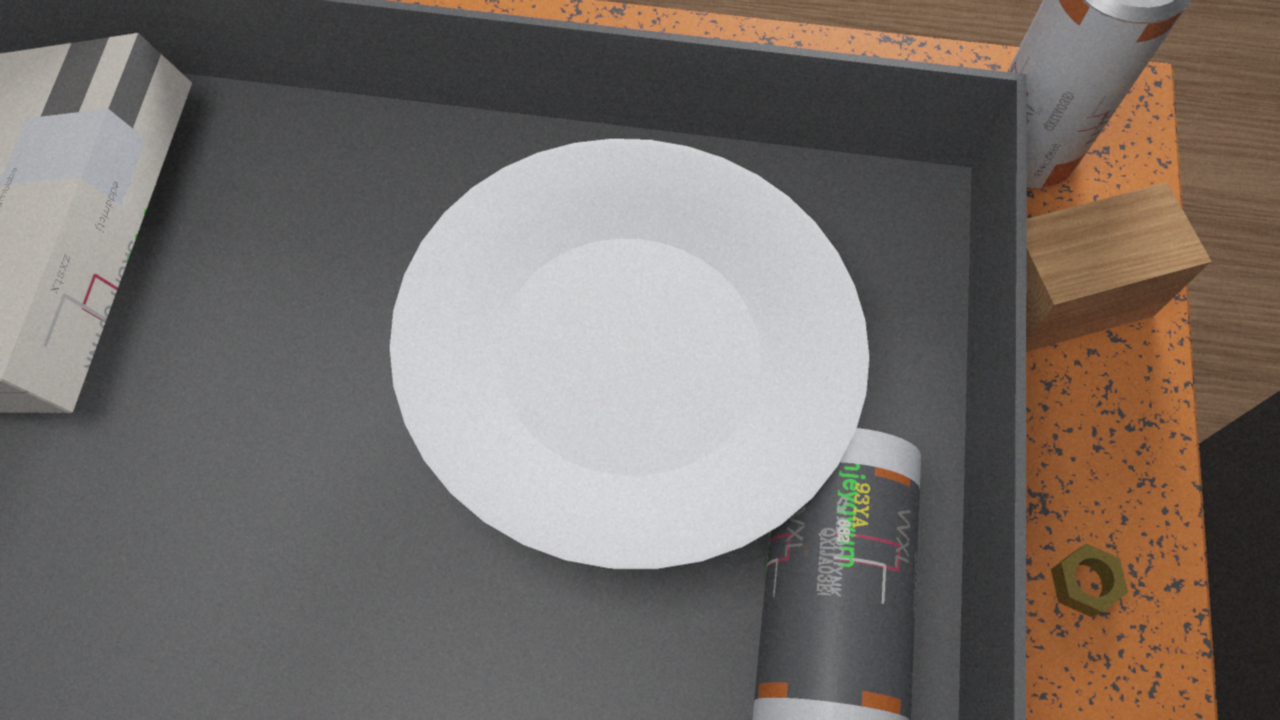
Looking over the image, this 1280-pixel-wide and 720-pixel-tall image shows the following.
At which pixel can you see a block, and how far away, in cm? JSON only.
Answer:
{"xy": [1107, 264], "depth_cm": 47.6}

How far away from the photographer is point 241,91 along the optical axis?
1.882ft

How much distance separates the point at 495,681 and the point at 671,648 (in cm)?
7.6

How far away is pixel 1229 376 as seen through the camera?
58.93 inches

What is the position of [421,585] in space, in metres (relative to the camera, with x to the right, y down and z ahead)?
(-0.095, 0.099, 0.474)

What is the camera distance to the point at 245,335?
519mm

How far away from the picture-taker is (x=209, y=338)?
519 millimetres

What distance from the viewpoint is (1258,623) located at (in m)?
0.954

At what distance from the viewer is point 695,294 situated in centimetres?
47.9

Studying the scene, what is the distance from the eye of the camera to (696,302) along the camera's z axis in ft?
1.566

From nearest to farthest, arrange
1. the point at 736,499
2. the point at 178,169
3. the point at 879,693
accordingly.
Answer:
the point at 879,693, the point at 736,499, the point at 178,169

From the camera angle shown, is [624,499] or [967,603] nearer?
[624,499]

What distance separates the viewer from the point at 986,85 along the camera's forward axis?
0.498 meters

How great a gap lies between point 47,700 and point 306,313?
199 mm

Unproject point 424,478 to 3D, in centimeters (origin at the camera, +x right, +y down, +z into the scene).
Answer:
(-9.8, 5.4, 49.2)

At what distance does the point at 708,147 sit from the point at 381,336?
19.2 cm

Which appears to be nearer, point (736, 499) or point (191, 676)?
point (736, 499)

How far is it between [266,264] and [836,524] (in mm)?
304

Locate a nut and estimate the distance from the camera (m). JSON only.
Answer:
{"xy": [1104, 570], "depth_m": 0.473}
